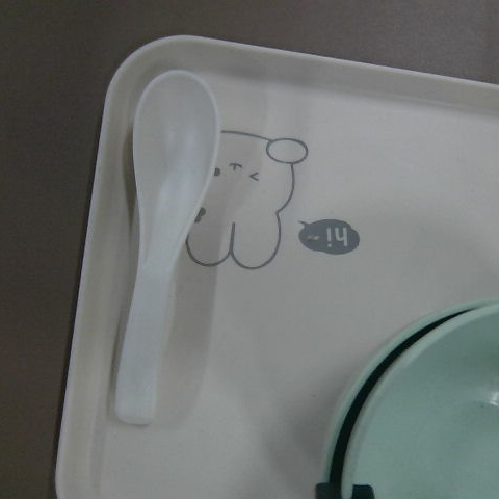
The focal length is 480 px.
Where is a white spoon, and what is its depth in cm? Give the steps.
Pixel: (169, 240)
Endpoints: (161, 354), (180, 71)
Apparent span = √((180 - 161)² + (354 - 71)²) = 284 px
Physical span ≈ 11.7 cm
Distance from the camera = focal length · physical span / apparent span = 480 · 11.7 / 284 = 19.8 cm
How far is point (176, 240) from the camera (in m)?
0.20
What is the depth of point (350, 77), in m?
0.23
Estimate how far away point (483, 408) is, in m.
0.20
